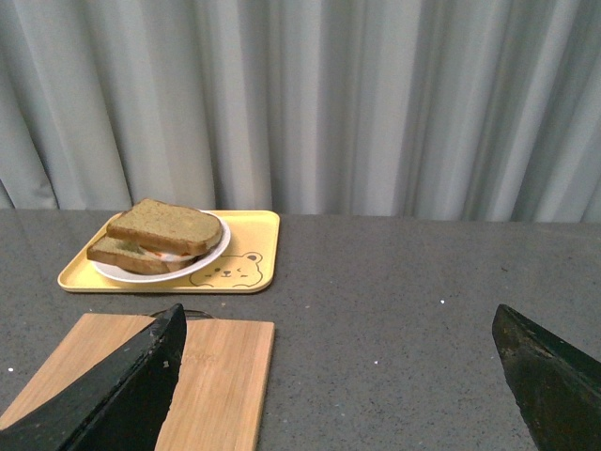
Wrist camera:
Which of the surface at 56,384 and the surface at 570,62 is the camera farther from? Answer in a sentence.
When the surface at 56,384 and the surface at 570,62 are compared by camera distance, the farther is the surface at 570,62.

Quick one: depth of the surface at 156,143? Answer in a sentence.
The image puts the surface at 156,143 at a depth of 656 mm.

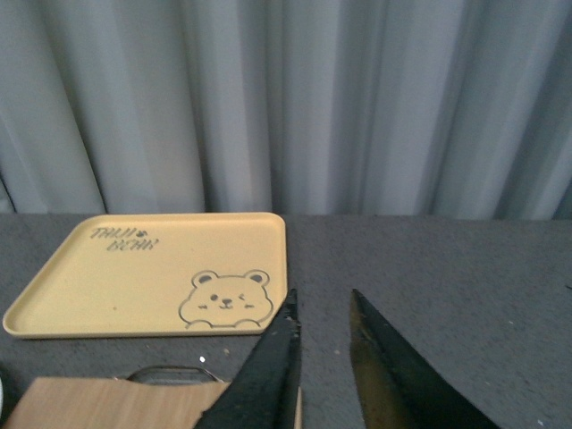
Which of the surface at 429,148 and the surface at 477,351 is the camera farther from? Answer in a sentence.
When the surface at 429,148 and the surface at 477,351 are compared by camera distance, the farther is the surface at 429,148.

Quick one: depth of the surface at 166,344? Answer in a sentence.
The image puts the surface at 166,344 at a depth of 372 mm.

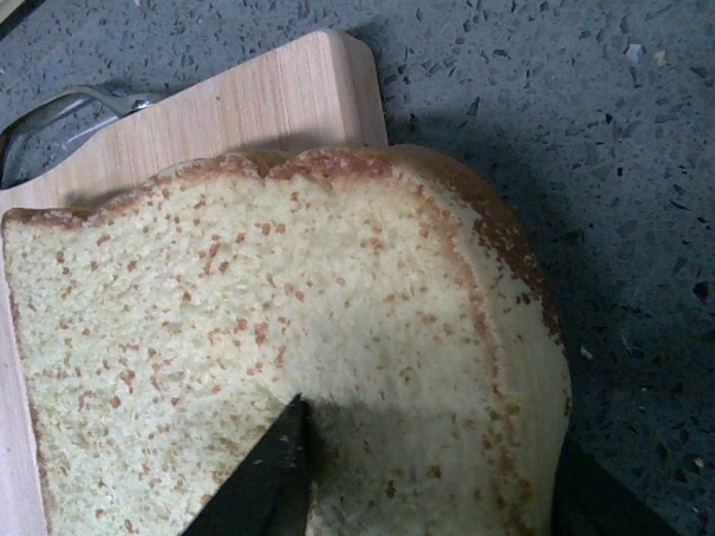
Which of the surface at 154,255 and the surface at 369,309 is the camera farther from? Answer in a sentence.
When the surface at 154,255 and the surface at 369,309 are compared by camera distance, the farther is the surface at 154,255.

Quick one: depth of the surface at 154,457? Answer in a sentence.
The image puts the surface at 154,457 at a depth of 119 mm.

